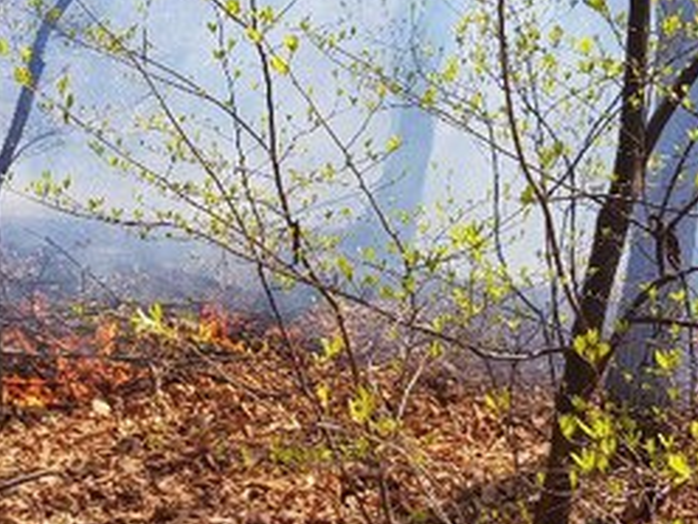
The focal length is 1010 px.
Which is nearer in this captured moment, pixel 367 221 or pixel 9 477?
pixel 9 477

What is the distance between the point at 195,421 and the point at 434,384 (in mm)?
2515

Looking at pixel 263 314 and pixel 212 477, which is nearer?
pixel 212 477

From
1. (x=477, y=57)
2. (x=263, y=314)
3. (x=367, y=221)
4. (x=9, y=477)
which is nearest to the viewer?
(x=477, y=57)

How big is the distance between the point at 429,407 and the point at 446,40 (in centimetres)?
840

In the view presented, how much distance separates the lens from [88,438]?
733 centimetres

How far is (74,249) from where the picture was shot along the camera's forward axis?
13.5 meters

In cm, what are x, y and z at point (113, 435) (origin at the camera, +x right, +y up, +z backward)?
(-175, -128, -742)

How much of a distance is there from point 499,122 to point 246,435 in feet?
11.7

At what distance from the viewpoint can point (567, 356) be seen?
370cm

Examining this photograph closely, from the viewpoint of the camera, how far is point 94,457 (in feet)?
22.9

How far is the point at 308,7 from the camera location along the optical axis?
2445cm

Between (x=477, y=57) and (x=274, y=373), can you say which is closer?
(x=477, y=57)

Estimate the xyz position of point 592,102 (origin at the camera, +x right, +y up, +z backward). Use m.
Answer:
(0.88, 0.59, -3.79)

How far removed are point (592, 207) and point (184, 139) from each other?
159 cm

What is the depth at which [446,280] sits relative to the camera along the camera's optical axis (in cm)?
379

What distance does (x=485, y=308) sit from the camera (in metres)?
3.91

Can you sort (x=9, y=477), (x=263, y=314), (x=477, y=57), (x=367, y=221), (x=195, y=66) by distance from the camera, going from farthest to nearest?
1. (x=195, y=66)
2. (x=367, y=221)
3. (x=263, y=314)
4. (x=9, y=477)
5. (x=477, y=57)

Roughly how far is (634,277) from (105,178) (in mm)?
18367

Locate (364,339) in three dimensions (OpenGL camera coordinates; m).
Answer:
(0.13, -0.75, -10.01)

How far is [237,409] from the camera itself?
7.55m

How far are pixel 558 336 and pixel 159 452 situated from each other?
4.14 m

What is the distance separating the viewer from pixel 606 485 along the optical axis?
3717 mm
